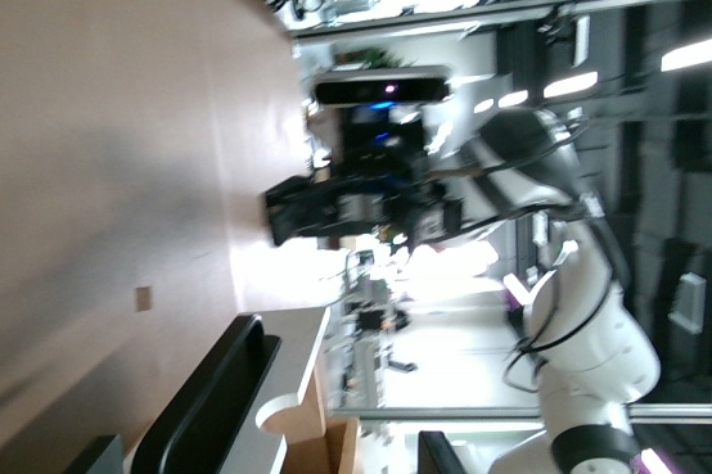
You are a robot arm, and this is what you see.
Is the handle at pixel (206,421) less than 2 in away from the gripper tips or not?
No
